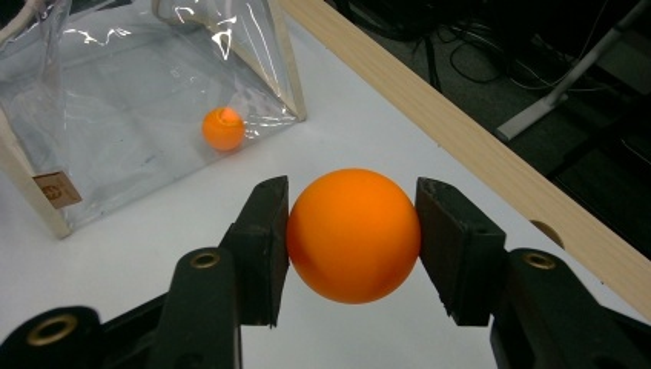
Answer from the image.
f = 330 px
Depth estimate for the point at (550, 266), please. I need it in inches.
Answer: 2.5 inches from the camera.
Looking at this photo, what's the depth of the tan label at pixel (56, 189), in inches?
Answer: About 9.5 inches.
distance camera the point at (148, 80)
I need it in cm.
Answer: I'd estimate 36.9 centimeters.
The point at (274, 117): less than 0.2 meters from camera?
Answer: no
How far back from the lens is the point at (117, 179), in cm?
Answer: Roughly 29.9 centimeters.
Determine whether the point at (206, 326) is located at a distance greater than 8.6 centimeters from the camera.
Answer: no
